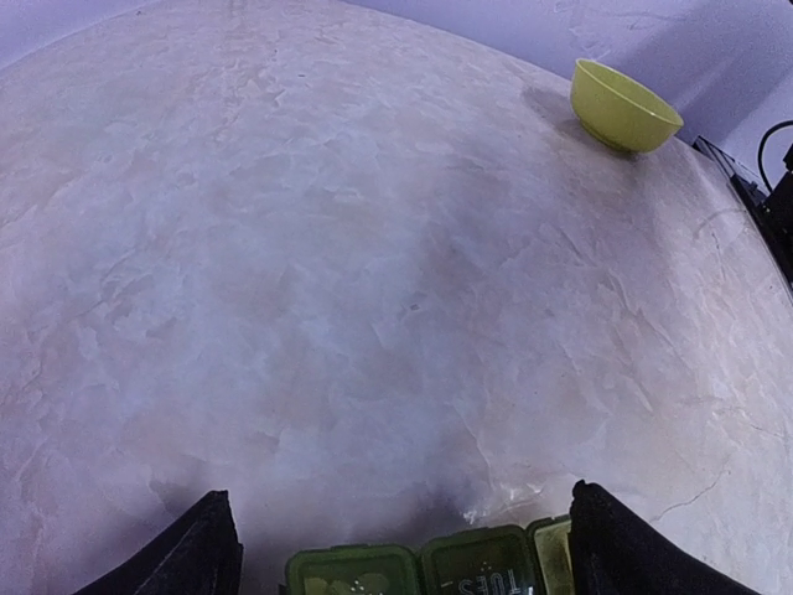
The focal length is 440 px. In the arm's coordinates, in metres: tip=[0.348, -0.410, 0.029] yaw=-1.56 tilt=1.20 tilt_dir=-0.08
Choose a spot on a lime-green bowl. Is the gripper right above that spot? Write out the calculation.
Lime-green bowl: at (621, 112)
Spot straight below the gripper: (386, 531)
Gap right in the picture ≈ 0.180 m
Gap up in the picture ≈ 0.282 m
Picture right, in the arm's axes = (cos(yaw), sin(yaw)) = (cos(-1.56), sin(-1.56)) = (0.011, -1.000)
Picture up, in the arm's axes = (-sin(yaw), cos(yaw)) = (1.000, 0.011)
Move = gap right × picture right + gap up × picture up = 0.180 × (0.011, -1.000) + 0.282 × (1.000, 0.011) = (0.284, -0.177) m
Target = tip + move = (0.348, -0.410) + (0.284, -0.177) = (0.632, -0.587) m
Distance to move = √(0.284² + (-0.177)²) = 0.335 m
Lined up (within 0.02 m)? 0.335 ≥ 0.02, so no
